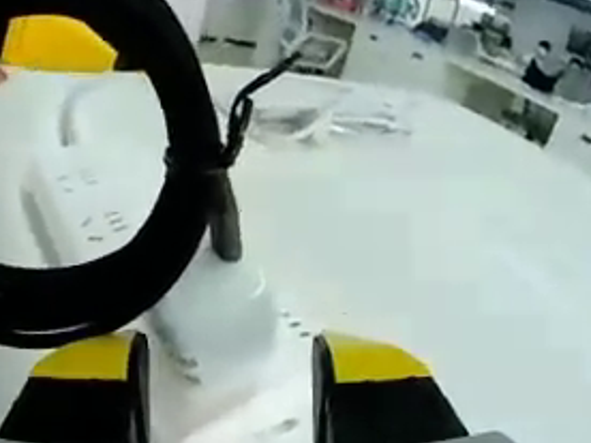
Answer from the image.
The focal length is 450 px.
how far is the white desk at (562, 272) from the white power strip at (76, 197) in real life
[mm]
419 mm.
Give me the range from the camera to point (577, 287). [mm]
368 mm.
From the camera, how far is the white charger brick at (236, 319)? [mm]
136 mm.
